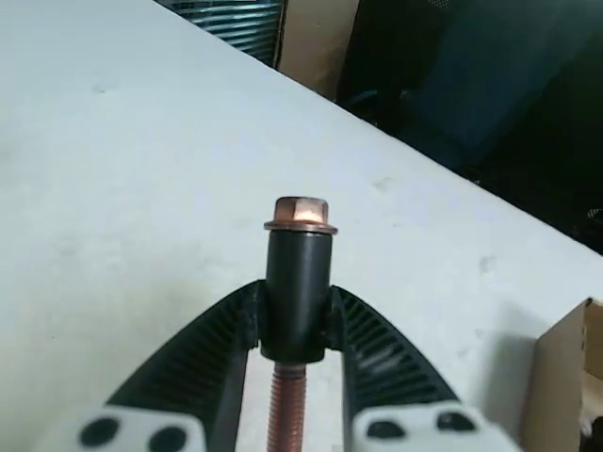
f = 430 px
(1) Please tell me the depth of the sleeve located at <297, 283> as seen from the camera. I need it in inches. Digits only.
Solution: 4.7
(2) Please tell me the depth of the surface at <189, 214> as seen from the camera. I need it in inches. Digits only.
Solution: 11.4
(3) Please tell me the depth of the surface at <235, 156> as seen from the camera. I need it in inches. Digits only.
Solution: 14.0
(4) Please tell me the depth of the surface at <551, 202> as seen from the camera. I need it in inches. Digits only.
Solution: 20.8
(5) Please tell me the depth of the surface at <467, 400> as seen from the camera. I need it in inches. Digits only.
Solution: 9.4
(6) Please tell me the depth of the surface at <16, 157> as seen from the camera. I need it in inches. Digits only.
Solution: 11.2
